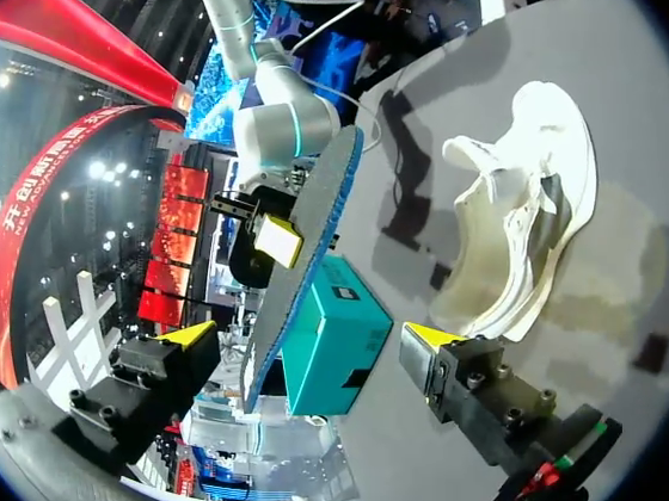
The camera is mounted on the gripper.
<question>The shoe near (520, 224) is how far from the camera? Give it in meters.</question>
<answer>Around 0.155 meters.</answer>
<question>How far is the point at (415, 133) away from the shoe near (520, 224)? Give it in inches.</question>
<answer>Close to 16.9 inches.</answer>
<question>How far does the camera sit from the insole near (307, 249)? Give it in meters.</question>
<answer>Its depth is about 0.137 meters.</answer>
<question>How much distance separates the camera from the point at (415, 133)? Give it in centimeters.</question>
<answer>50.5 centimeters or so.</answer>
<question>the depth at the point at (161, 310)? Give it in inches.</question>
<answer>Around 197.4 inches.</answer>
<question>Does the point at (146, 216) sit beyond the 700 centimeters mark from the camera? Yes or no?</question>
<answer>No.</answer>
